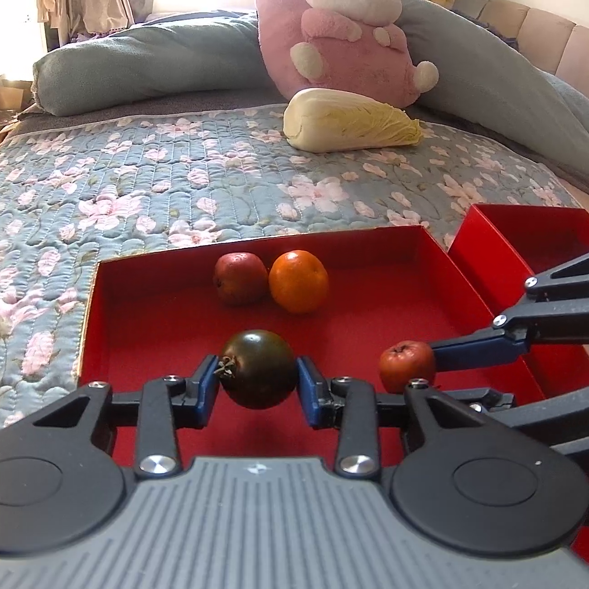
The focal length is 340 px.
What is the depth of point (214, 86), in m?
0.558
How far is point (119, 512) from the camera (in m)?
0.042
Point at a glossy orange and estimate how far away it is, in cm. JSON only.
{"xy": [298, 281], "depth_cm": 19.6}
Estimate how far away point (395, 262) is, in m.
0.248
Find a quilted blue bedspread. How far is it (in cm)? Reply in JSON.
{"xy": [150, 181], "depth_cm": 32.4}
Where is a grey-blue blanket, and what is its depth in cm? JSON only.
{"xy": [150, 68], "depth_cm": 48.6}
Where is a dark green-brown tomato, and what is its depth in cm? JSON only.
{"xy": [258, 367], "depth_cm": 13.3}
